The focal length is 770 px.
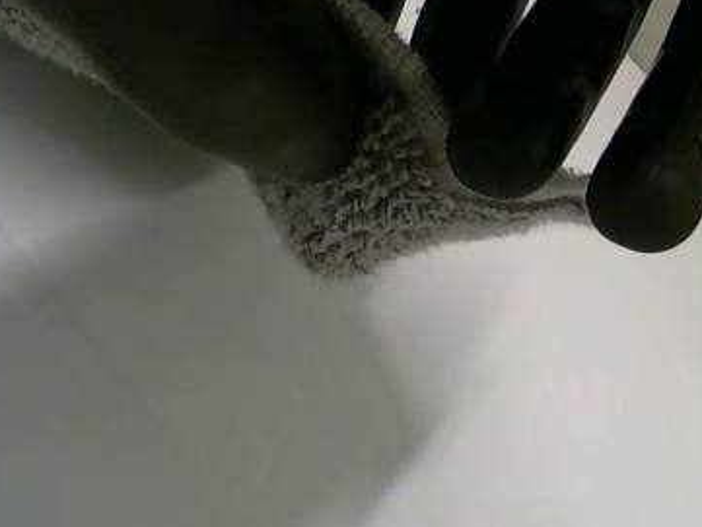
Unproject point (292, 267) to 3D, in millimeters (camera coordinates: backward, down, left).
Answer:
(-222, 1, 16)

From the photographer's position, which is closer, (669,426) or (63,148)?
(63,148)

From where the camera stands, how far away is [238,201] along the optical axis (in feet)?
0.733

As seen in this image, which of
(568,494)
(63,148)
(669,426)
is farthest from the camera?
(669,426)

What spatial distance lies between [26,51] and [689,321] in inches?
12.19

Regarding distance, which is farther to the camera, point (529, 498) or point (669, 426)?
point (669, 426)

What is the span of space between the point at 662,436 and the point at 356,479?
15.4 centimetres

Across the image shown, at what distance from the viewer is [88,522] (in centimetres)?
14.9

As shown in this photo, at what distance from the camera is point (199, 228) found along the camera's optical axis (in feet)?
0.686

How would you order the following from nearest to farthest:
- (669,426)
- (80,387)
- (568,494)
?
(80,387) → (568,494) → (669,426)

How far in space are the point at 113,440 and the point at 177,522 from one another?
21mm

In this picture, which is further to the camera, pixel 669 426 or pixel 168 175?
pixel 669 426

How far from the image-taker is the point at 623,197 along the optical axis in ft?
0.363

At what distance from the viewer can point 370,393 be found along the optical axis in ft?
0.693

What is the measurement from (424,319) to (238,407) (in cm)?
8.0

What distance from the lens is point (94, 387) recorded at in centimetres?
16.5

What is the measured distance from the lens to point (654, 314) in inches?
13.59

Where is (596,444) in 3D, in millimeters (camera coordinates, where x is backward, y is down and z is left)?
(-261, 63, -85)

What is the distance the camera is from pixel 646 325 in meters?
0.334

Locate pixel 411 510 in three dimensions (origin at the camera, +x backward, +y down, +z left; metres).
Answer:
(-0.196, 0.063, -0.016)

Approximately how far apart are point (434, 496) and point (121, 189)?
0.115 meters

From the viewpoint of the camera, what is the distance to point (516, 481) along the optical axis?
0.225 m

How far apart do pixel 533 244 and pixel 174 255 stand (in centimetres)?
16.7
